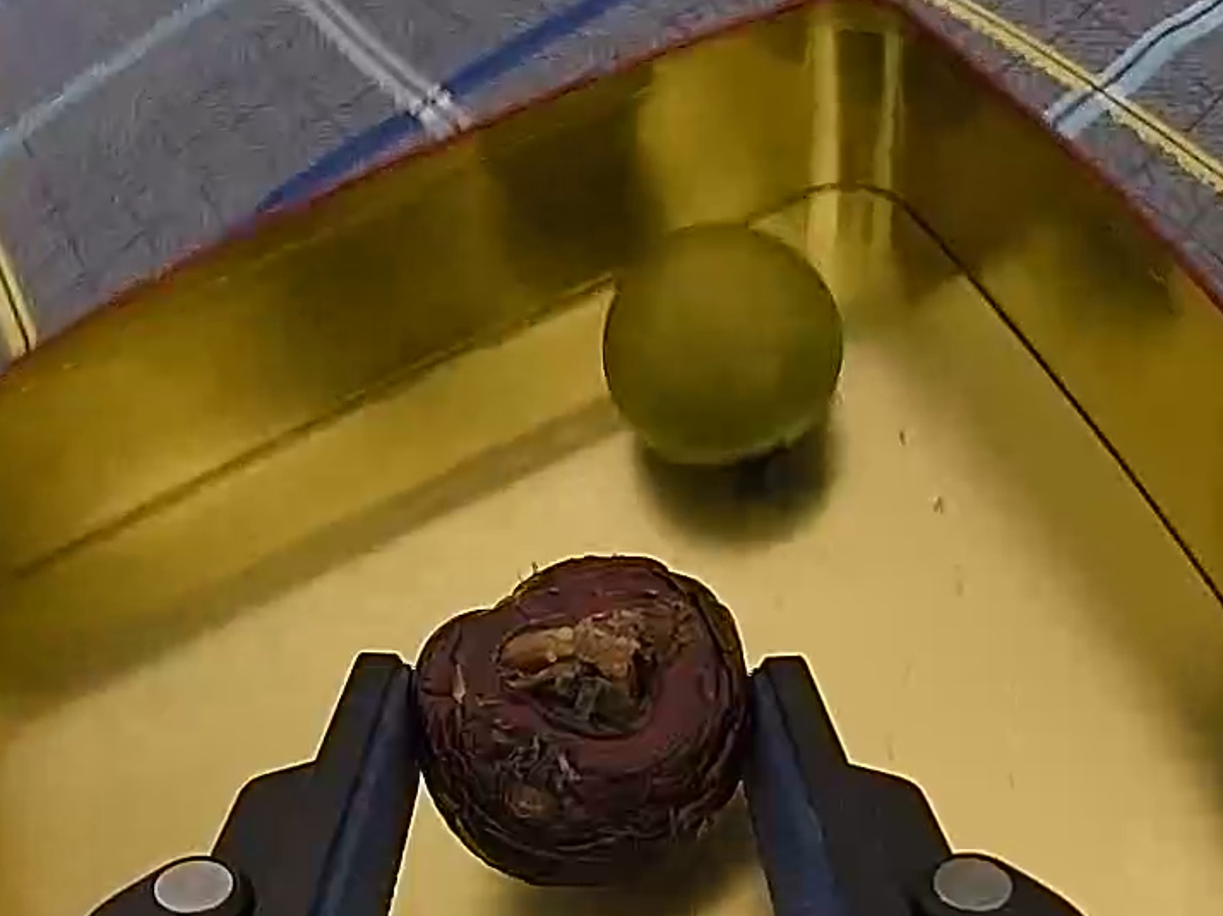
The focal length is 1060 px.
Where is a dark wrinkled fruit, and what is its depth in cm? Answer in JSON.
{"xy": [588, 702], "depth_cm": 9.9}
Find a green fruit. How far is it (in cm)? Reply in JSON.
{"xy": [721, 339], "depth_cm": 14.6}
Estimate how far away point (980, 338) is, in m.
0.171
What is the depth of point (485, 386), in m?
0.186
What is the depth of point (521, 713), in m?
0.099
